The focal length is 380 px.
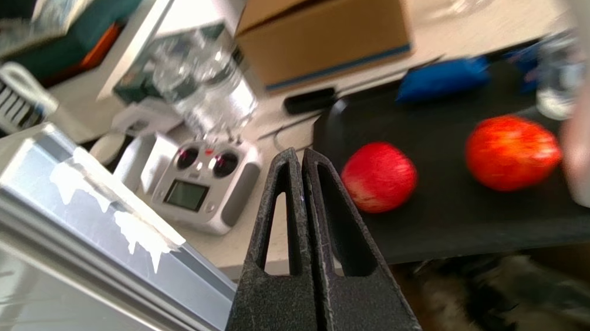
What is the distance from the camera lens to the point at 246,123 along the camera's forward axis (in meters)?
0.75

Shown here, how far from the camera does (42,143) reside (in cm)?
26.5

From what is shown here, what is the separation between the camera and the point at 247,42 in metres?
0.69

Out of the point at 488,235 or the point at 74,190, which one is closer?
the point at 74,190

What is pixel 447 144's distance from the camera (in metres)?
0.52

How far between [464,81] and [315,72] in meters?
0.27

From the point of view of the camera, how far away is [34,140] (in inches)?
10.22

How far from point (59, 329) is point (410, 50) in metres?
0.67

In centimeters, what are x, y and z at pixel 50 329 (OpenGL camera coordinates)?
(-28.7, -19.3, -42.2)

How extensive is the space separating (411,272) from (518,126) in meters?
1.03

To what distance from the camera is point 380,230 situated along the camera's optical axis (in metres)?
0.47

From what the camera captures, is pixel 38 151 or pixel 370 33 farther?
pixel 370 33

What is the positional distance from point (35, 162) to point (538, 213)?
472 mm

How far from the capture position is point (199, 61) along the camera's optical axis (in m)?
0.64

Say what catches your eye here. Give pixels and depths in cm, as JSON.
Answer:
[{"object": "apple", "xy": [379, 176], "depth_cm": 44.5}]

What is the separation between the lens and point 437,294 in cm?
131.0

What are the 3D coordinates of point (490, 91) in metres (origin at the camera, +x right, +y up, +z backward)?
(0.271, 0.104, -0.552)

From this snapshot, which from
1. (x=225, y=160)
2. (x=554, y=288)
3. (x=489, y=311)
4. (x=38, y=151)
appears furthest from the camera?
(x=489, y=311)
